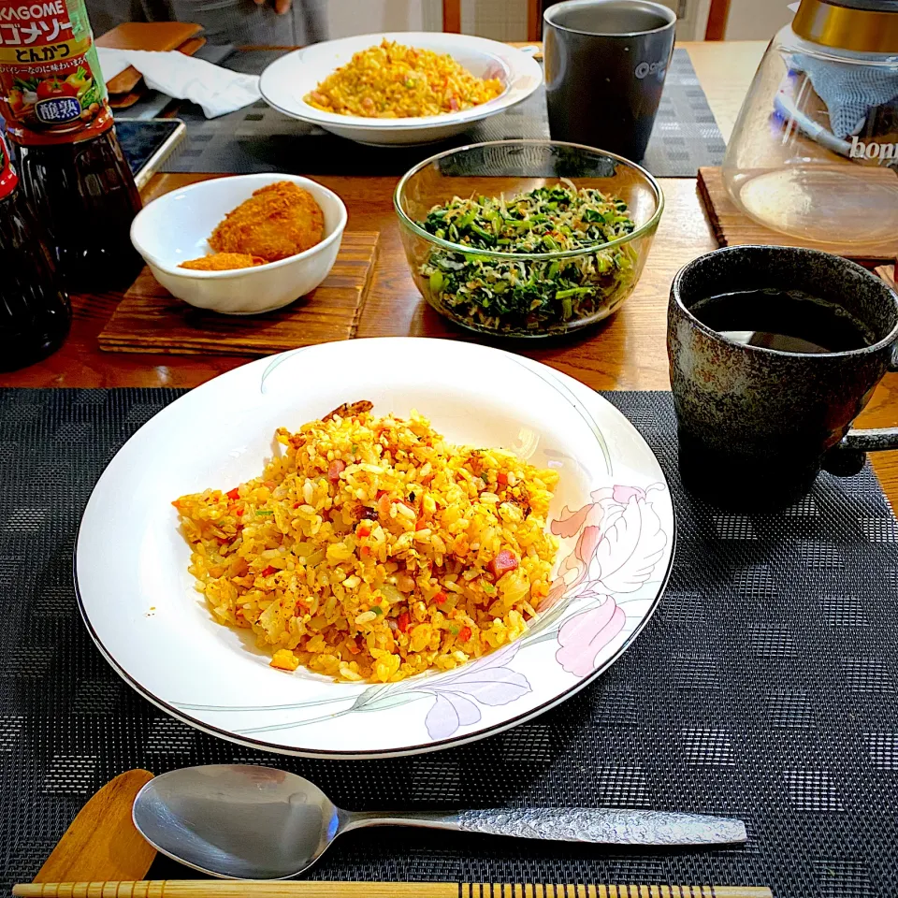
The white plate of fried rice at 374,548 — how long is it?
a: 234 mm b: 803 mm c: 433 mm d: 126 mm
Answer: a
How far does the metal spoon at 311,820 extend at its longest?
a: 209 mm b: 101 mm
Answer: a
What distance is there between the wooden tray at 242,332 and the metal spoon at 311,820?
a: 117 mm b: 291 mm c: 185 mm d: 459 mm
Answer: b
camera to the metal spoon at 311,820 distance pls
a: 39 mm b: 86 mm c: 413 mm d: 188 mm
Answer: c
how long is the thing, the wooden tray at 242,332
a: 144 mm b: 251 mm c: 83 mm
Answer: a
